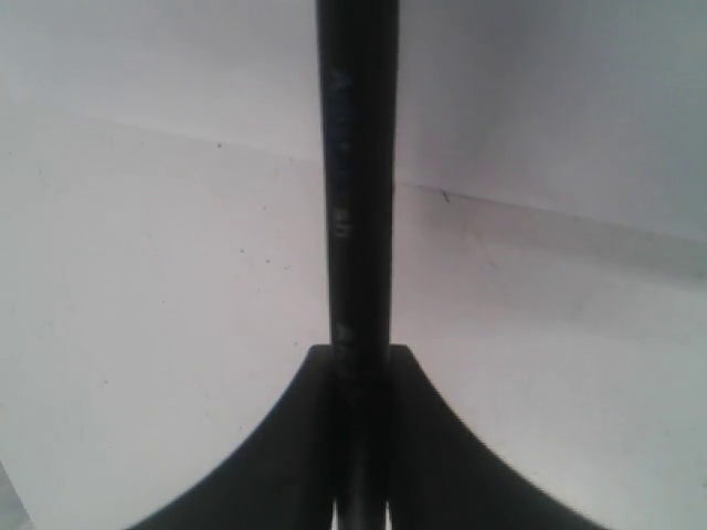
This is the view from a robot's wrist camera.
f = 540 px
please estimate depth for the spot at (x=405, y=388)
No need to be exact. In camera coordinates, the spot at (x=405, y=388) has a depth of 9 cm.
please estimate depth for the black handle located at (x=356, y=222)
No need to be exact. In camera coordinates, the black handle located at (x=356, y=222) has a depth of 8 cm.
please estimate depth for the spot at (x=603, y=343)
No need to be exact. In camera coordinates, the spot at (x=603, y=343) has a depth of 11 cm.
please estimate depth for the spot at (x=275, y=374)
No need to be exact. In camera coordinates, the spot at (x=275, y=374) has a depth of 17 cm.
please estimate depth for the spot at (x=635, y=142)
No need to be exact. In camera coordinates, the spot at (x=635, y=142) has a depth of 9 cm.
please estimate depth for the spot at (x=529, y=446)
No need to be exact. In camera coordinates, the spot at (x=529, y=446) has a depth of 14 cm.
